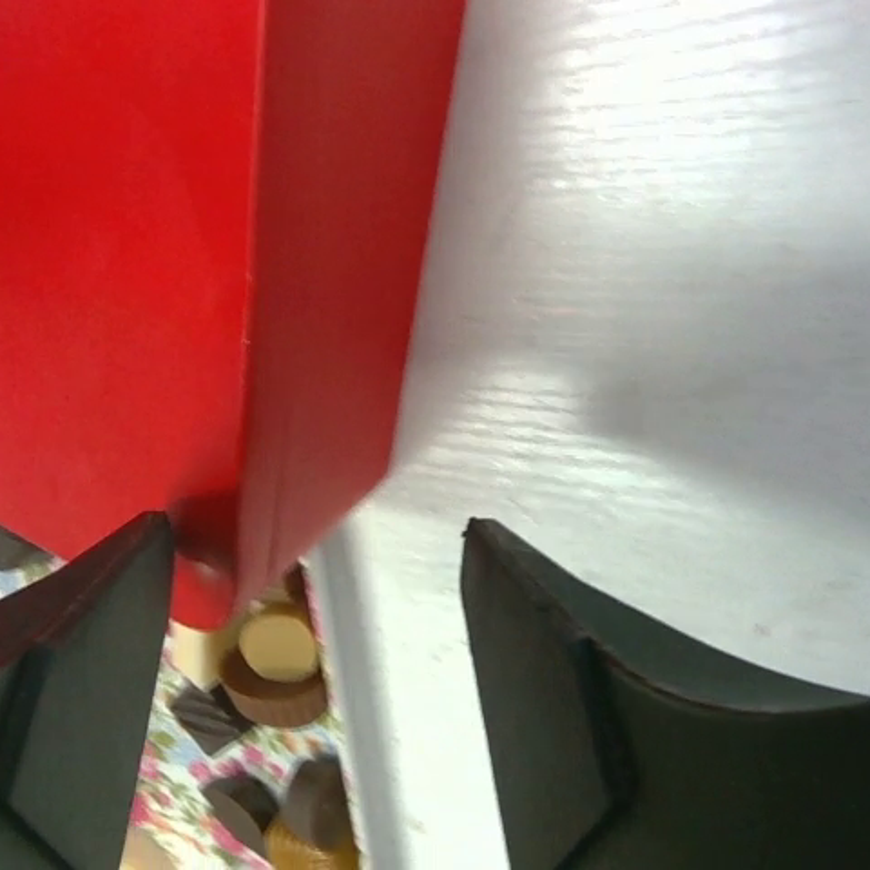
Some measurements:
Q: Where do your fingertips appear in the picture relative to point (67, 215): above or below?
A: Below
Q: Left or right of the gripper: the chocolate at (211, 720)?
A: Left
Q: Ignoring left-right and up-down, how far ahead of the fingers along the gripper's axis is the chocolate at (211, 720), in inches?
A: Around 0.4 inches
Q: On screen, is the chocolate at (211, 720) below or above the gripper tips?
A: Below
